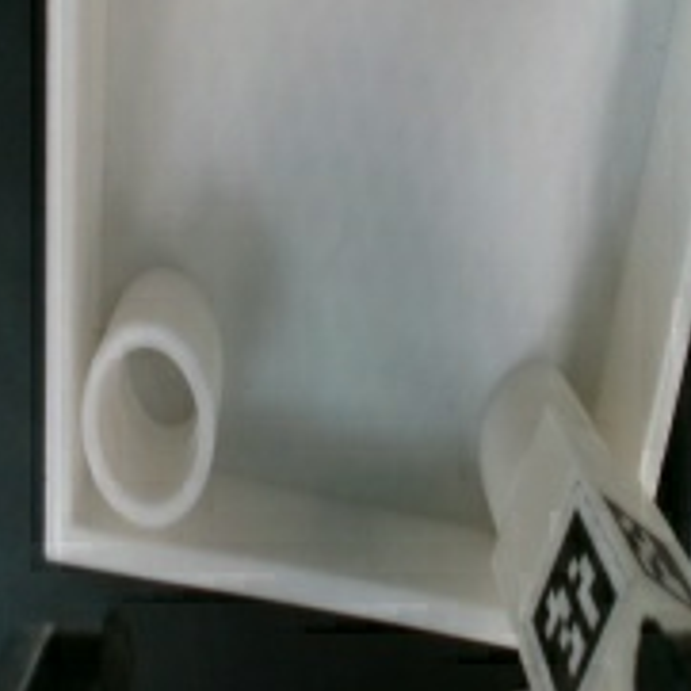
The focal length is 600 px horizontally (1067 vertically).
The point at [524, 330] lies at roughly 7.4 inches from the camera.
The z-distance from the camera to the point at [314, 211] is 6.9 inches.
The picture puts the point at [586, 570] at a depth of 5.3 inches.
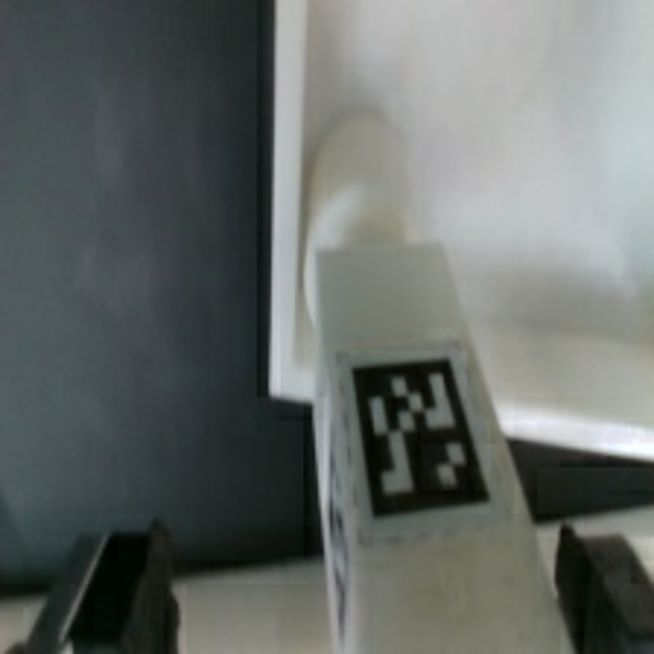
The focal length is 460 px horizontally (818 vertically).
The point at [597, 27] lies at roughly 5.1 inches from the camera.
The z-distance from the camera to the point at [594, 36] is 5.1 inches.
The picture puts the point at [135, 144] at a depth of 5.7 inches.
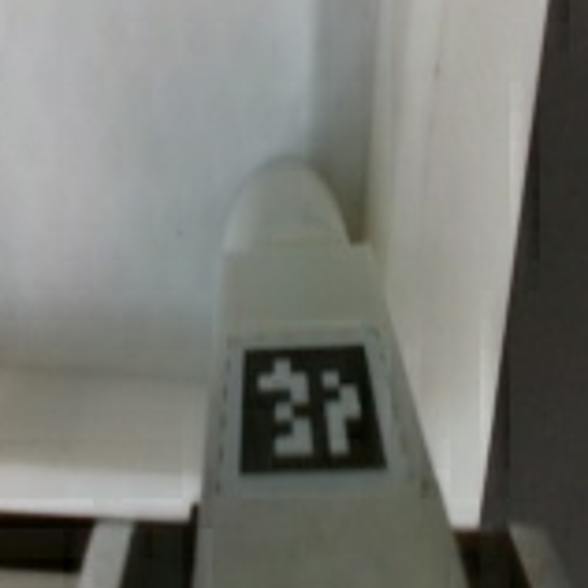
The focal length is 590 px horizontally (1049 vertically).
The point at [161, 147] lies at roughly 5.7 inches from the camera.
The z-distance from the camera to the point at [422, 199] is 4.9 inches.
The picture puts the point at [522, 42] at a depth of 4.7 inches.
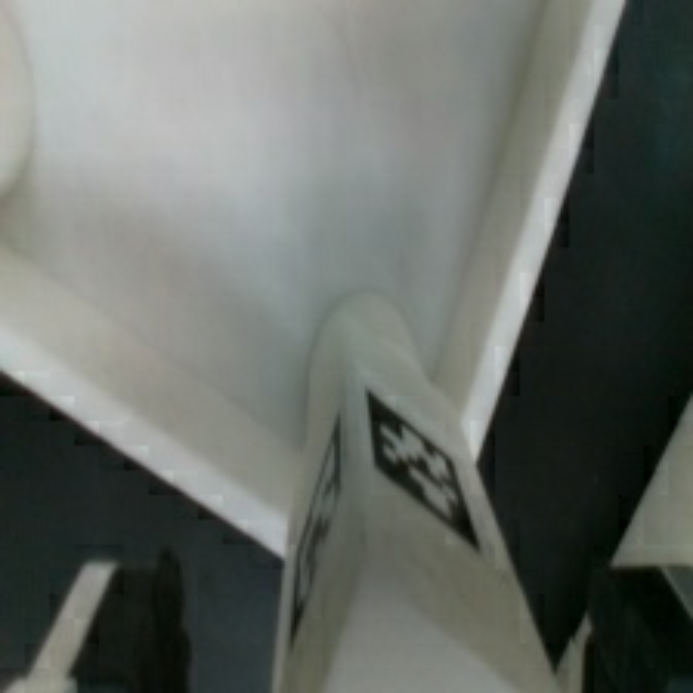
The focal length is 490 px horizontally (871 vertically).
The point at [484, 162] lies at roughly 5.4 inches from the camera.
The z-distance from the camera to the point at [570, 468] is 6.3 inches.
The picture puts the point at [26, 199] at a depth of 5.2 inches.
